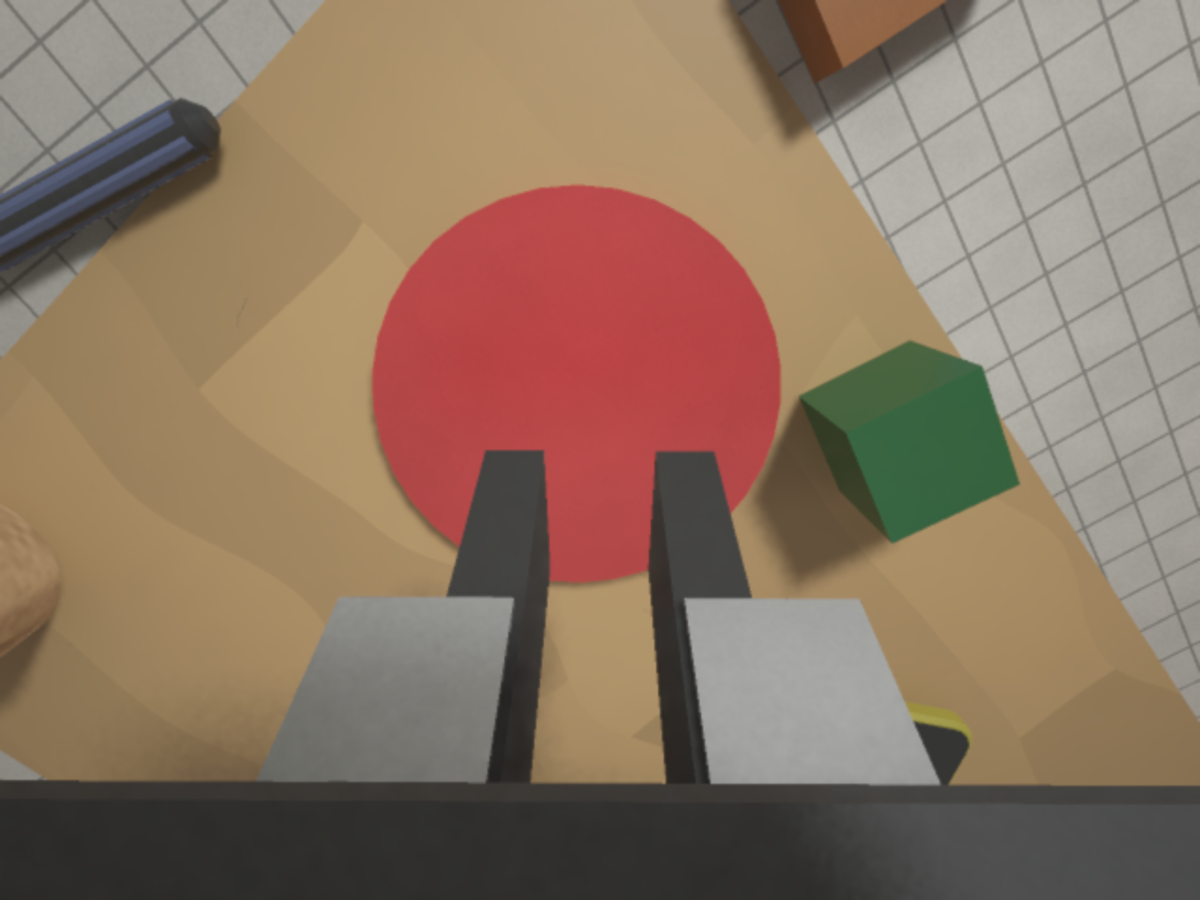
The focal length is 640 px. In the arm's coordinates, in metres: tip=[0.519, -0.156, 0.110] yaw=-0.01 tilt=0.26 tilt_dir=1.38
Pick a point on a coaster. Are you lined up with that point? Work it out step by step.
Coaster: pixel (574, 364)
Where the gripper would land: (588, 398)
Offset right in the picture ≈ -0.004 m
Offset up in the picture ≈ 0.008 m
Picture right, in the arm's axes = (cos(yaw), sin(yaw)) = (cos(-0.01), sin(-0.01)) = (1.000, -0.010)
Picture up, in the arm's axes = (-sin(yaw), cos(yaw)) = (0.010, 1.000)
Move = offset right × picture right + offset up × picture up = -0.004 × (1.000, -0.010) + 0.008 × (0.010, 1.000) = (-0.004, 0.008) m
New position = tip + move = (0.519, -0.156) + (-0.004, 0.008) = (0.515, -0.148) m
Length of the move = √((-0.004)² + 0.008²) = 0.009 m
Lined up (within 0.02 m)? 0.009 < 0.02, so yes
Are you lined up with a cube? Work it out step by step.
Cube: pixel (912, 437)
Where the gripper would land: (588, 398)
Offset right in the picture ≈ 0.071 m
Offset up in the picture ≈ -0.002 m
Picture right, in the arm's axes = (cos(yaw), sin(yaw)) = (cos(-0.01), sin(-0.01)) = (1.000, -0.010)
Picture up, in the arm's axes = (-sin(yaw), cos(yaw)) = (0.010, 1.000)
Move = offset right × picture right + offset up × picture up = 0.071 × (1.000, -0.010) + (-0.002) × (0.010, 1.000) = (0.071, -0.003) m
New position = tip + move = (0.519, -0.156) + (0.071, -0.003) = (0.590, -0.159) m
Length of the move = √(0.071² + (-0.003)²) = 0.071 m
Lined up (within 0.02 m)? 0.071 ≥ 0.02, so no
